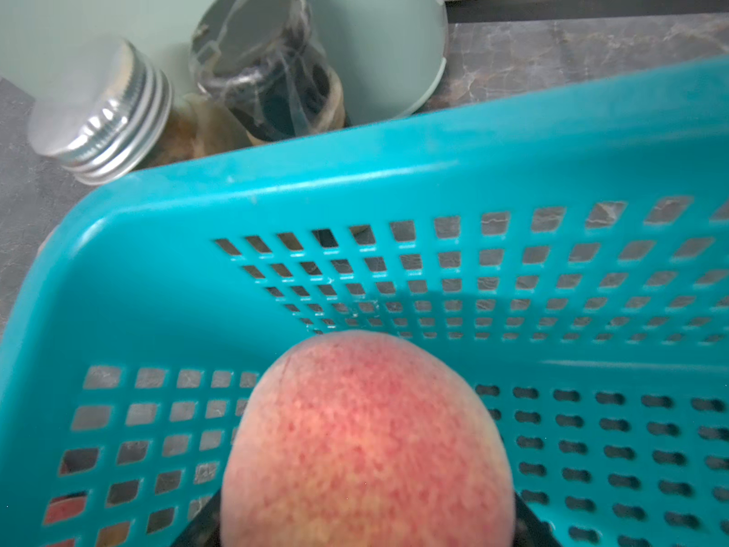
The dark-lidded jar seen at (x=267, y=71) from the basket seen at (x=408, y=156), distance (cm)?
5.4 centimetres.
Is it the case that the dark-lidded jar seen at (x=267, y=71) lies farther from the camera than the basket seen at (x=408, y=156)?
Yes.
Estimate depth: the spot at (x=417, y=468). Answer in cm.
5.9 centimetres.
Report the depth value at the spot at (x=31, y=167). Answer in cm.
32.1 centimetres.
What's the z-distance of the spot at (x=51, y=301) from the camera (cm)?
8.4 centimetres.
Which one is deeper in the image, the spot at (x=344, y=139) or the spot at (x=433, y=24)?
The spot at (x=433, y=24).
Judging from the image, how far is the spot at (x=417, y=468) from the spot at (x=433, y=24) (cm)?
17.6 centimetres.
